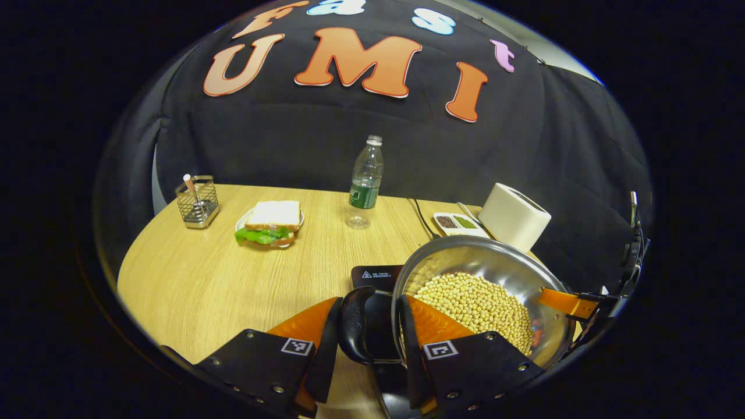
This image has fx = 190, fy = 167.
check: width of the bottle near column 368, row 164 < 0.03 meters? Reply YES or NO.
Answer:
NO
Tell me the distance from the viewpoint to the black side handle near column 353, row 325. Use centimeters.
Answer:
about 10 centimeters
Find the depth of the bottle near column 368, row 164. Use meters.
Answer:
about 0.35 meters
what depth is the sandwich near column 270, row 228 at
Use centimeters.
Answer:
about 30 centimeters
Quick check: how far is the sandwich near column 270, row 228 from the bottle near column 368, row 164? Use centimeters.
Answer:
about 23 centimeters
